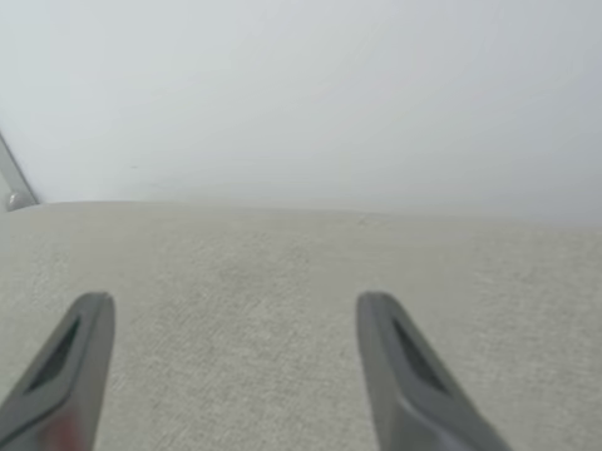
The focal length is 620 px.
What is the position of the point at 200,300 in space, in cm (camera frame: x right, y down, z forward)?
(-6.8, 4.9, 40.3)

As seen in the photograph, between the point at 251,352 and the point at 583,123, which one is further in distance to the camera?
the point at 583,123

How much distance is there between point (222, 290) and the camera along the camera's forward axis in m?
0.409

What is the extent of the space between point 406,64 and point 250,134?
209 mm

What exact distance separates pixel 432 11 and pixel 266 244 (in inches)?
10.21

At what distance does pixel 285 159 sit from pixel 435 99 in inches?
7.62

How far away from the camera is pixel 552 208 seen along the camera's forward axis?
602 millimetres

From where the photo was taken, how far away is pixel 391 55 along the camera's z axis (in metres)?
0.597

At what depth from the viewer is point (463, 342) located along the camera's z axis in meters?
0.321

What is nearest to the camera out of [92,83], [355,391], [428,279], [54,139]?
[355,391]

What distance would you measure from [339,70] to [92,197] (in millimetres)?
499

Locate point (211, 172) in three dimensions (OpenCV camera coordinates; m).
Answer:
(-0.118, -0.070, 0.793)

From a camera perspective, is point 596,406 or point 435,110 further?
point 435,110

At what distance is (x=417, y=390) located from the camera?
3.43 inches

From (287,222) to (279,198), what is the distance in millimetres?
274

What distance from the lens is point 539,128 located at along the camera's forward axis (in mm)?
570

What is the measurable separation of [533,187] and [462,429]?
1.836 feet

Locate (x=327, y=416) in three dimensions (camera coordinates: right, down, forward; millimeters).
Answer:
(13, 92, 293)

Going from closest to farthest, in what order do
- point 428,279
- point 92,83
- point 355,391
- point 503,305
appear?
point 355,391
point 503,305
point 428,279
point 92,83

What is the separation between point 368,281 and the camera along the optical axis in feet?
1.272

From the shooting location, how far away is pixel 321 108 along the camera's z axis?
663 millimetres

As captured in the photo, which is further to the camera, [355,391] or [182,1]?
[182,1]

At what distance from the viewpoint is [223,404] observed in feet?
1.025
